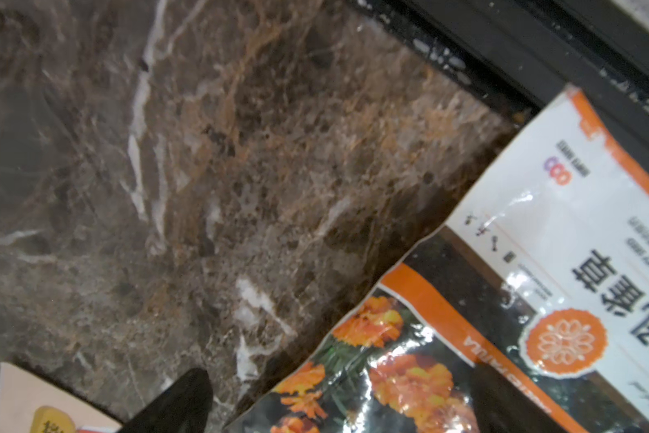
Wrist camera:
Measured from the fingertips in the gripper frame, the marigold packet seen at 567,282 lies 0.07m right, 0.04m up and 0.00m forward.
